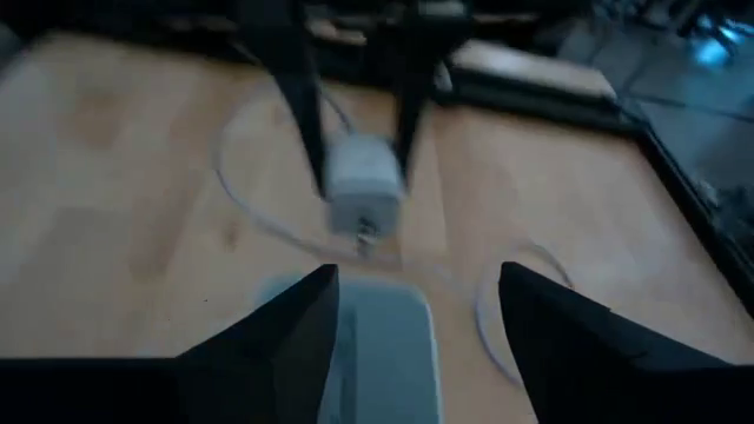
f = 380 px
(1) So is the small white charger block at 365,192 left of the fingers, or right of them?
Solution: left
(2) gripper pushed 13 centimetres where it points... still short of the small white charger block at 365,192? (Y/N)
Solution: N
